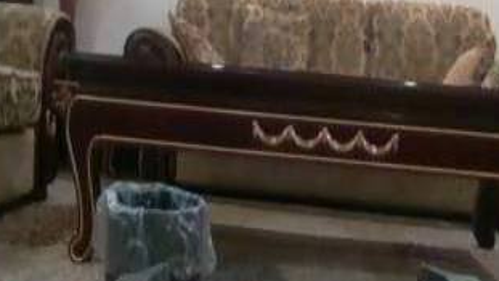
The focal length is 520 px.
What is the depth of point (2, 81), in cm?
189.0
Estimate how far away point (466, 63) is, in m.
2.947
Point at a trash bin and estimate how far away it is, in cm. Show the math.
Pixel: (151, 223)
Endpoints: (99, 236), (213, 266)
Apparent span = √((213 - 99)² + (266 - 236)²) = 118 px
Physical span ≈ 25.1 cm
Depth = focal length · physical span / apparent span = 520 · 25.1 / 118 = 110.6 cm
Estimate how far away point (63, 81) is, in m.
2.339
